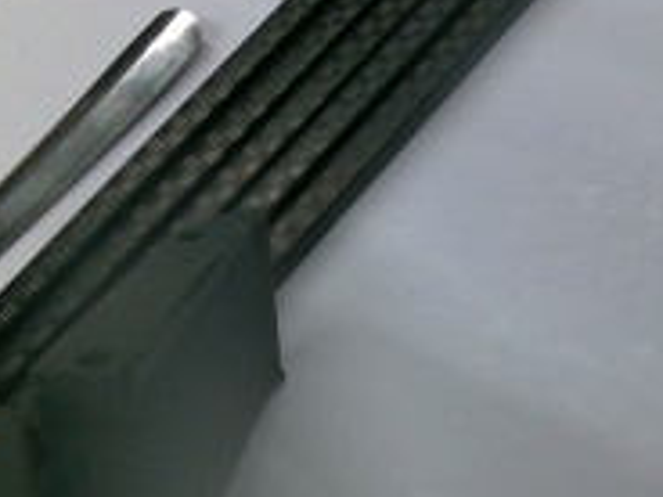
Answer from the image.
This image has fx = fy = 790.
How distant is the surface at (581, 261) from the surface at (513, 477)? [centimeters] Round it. Looks like 3 cm.
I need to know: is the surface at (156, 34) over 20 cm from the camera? Nope.
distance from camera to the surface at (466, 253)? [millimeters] That's 110 mm.
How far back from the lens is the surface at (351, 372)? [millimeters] Depth: 106 mm.
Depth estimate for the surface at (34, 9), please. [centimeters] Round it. Approximately 14 cm.
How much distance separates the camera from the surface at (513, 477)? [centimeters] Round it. Close to 10 cm.
